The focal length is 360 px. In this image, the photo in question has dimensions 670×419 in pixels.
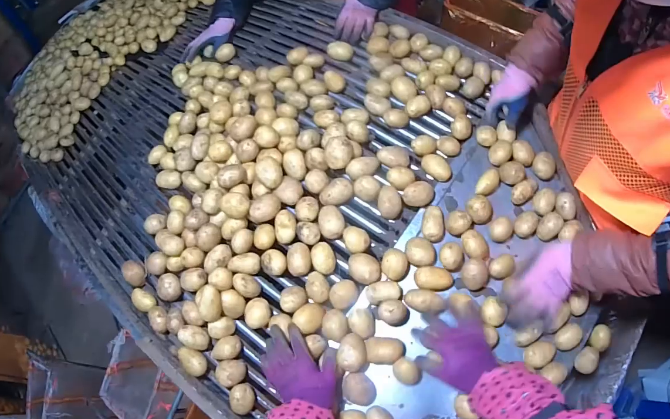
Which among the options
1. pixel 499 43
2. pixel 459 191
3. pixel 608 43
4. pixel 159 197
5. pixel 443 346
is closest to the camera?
pixel 608 43

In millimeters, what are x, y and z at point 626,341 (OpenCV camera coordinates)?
(670, 291, 591)

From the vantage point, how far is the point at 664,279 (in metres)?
0.36

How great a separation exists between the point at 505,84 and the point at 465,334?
48.5cm

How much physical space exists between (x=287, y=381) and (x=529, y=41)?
75.4 cm

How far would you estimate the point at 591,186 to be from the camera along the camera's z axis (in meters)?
0.46

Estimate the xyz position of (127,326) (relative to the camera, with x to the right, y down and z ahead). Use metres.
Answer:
(-0.436, 0.222, 0.628)

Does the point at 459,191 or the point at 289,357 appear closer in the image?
the point at 289,357

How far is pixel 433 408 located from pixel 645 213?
0.52 meters

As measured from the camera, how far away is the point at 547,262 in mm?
510

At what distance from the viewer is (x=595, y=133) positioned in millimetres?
421

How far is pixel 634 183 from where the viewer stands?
0.37 metres

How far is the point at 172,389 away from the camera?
31.53 inches

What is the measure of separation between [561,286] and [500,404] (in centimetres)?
23.0

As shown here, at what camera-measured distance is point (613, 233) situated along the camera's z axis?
16.37 inches

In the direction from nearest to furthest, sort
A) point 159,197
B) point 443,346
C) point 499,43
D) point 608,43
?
point 608,43, point 443,346, point 159,197, point 499,43

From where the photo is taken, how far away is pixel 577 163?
1.750 ft

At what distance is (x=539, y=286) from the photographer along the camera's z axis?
51.1cm

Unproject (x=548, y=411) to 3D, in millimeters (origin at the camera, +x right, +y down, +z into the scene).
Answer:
(272, 259, 353)

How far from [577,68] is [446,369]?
19.90 inches

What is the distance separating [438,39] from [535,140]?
341mm

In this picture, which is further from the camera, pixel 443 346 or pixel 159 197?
pixel 159 197

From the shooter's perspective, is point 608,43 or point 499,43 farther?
point 499,43
